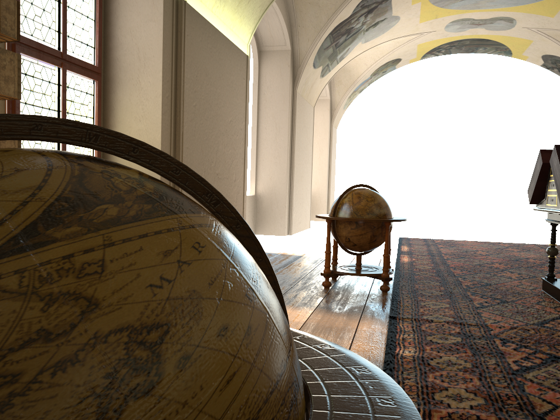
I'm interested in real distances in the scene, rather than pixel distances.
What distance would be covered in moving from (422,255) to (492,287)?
11.7 feet

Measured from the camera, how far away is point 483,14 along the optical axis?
1791cm

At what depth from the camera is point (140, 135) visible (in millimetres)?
7192

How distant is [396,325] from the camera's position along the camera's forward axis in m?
5.13

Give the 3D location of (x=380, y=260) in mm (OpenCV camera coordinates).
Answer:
(1977, 990, 10241)

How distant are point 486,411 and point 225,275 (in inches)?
118

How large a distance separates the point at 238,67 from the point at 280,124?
16.0ft

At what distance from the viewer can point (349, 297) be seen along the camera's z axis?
21.5 feet

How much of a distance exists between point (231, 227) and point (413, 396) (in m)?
2.75

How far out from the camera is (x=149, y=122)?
7.15m

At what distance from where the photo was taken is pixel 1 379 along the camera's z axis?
1.61 ft

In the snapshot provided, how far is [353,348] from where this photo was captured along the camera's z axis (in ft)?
14.5

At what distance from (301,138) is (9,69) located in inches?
527

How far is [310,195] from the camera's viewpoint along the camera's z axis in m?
18.1

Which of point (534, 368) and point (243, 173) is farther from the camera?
point (243, 173)

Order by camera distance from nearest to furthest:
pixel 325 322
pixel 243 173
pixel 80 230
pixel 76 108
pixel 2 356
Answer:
pixel 2 356 → pixel 80 230 → pixel 325 322 → pixel 76 108 → pixel 243 173

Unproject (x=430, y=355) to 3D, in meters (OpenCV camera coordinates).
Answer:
(1.22, 1.18, 4.20)

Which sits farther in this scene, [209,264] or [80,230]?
[209,264]

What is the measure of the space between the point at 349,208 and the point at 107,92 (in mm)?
3723

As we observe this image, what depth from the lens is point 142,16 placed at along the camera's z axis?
23.4ft

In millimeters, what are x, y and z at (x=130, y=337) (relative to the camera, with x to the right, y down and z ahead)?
(-162, 138, 561)

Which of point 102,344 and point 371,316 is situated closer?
point 102,344

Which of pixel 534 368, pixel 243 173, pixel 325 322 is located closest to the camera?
pixel 534 368
